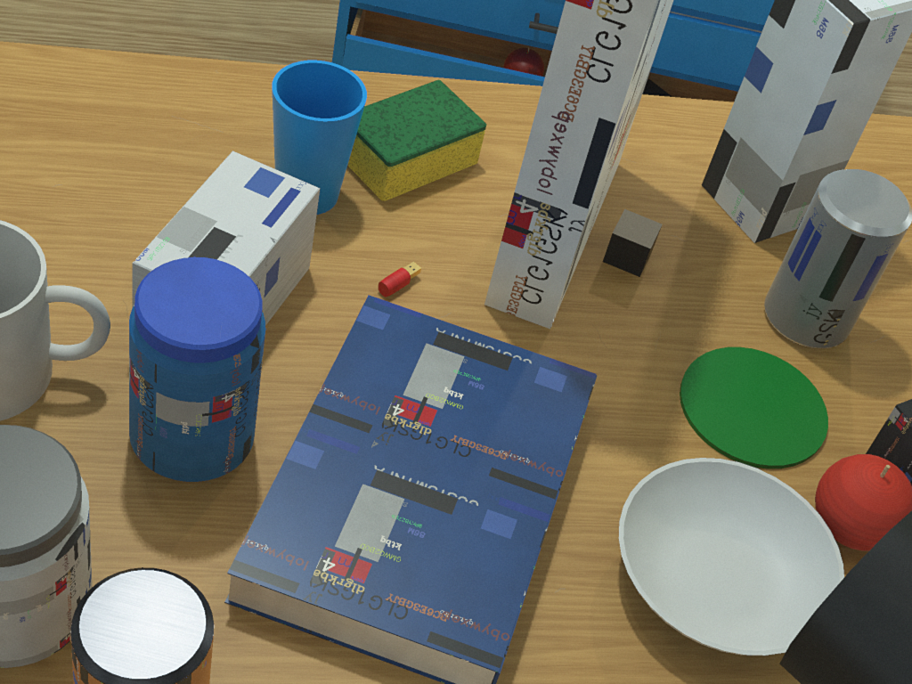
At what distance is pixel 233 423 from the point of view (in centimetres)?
84.7

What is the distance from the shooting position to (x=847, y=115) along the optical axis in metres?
1.04

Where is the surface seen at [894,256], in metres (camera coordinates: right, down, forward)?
(0.344, -0.067, 1.131)

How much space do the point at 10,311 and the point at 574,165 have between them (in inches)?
13.90

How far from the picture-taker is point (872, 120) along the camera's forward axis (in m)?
1.25

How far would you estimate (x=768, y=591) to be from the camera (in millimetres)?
893

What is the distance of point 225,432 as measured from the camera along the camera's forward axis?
0.85 m

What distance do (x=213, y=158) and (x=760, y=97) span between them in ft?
1.33

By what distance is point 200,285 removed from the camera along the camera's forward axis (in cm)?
81.7

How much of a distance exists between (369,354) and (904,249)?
18.37 inches

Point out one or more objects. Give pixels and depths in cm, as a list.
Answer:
- book (416, 496): 86.2 cm
- bowl (728, 554): 90.7 cm

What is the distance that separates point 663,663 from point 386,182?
408mm

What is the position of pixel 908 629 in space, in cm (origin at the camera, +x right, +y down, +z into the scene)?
(12.8, 8.1, 40.8)

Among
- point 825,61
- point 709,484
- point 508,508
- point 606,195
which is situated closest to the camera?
point 508,508

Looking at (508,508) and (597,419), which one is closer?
(508,508)

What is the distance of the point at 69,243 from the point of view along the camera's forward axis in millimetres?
993

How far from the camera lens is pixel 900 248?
1.14m

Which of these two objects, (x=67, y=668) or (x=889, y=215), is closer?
(x=67, y=668)
